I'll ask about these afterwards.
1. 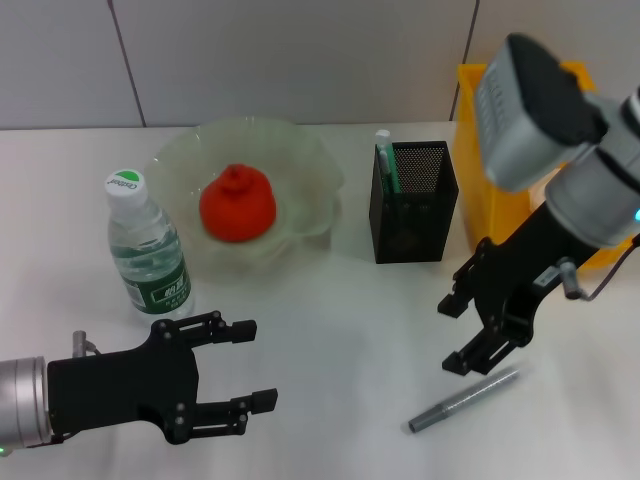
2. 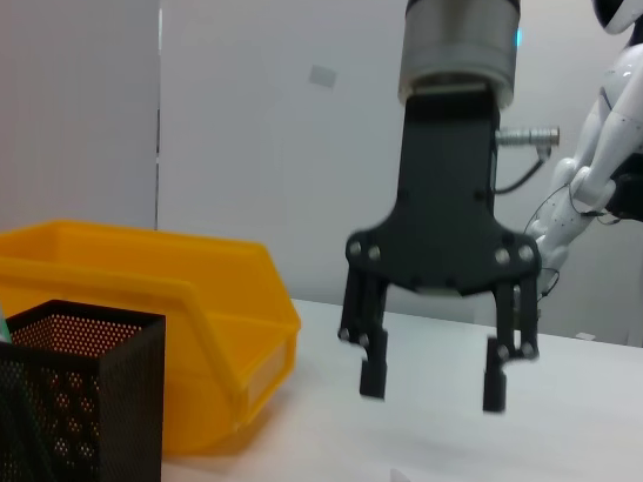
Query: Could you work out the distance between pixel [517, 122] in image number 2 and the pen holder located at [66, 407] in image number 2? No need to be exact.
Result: 240 centimeters
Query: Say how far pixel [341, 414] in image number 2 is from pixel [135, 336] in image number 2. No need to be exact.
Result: 23 centimeters
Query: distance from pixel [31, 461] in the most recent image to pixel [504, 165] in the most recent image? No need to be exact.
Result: 235 centimeters
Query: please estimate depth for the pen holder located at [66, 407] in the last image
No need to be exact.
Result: 34 centimeters
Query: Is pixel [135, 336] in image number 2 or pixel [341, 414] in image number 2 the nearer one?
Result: pixel [135, 336] in image number 2
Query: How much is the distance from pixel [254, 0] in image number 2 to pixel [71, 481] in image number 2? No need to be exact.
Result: 63 centimeters
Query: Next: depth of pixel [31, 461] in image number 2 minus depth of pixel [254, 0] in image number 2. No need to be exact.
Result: -49 centimeters
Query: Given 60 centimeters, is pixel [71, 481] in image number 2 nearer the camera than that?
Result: yep
